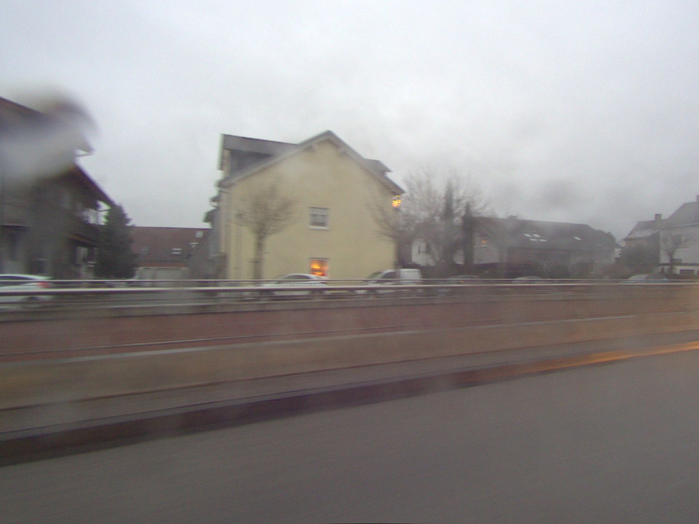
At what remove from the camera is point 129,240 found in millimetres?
49892

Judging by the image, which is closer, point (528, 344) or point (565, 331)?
point (528, 344)

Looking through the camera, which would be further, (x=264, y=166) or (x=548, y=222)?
(x=548, y=222)

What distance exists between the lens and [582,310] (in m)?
8.25

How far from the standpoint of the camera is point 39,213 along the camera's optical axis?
1292 centimetres

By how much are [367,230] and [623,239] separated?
151 ft

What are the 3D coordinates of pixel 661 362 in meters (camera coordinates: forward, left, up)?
(6.55, -4.96, -1.54)

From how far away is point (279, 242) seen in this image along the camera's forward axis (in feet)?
80.2

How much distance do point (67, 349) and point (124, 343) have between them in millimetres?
1252

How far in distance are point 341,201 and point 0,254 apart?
1635 centimetres

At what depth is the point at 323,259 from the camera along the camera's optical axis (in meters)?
25.6

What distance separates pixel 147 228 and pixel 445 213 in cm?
5098

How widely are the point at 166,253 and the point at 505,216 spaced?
5411 cm

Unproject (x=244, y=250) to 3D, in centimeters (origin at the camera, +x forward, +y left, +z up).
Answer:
(2366, 563, 59)

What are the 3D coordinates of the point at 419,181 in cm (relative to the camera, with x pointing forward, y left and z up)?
(3378, -554, 614)

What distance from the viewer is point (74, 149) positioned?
2719 cm

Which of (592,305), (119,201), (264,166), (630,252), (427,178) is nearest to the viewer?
(592,305)

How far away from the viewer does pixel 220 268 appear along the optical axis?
23.6m

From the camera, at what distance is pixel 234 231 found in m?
23.4

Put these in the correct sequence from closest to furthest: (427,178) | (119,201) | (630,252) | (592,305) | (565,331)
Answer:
(565,331) → (592,305) → (427,178) → (630,252) → (119,201)

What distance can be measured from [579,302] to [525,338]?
186 cm

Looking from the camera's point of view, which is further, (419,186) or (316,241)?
(419,186)

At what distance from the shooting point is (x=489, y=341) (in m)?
6.77
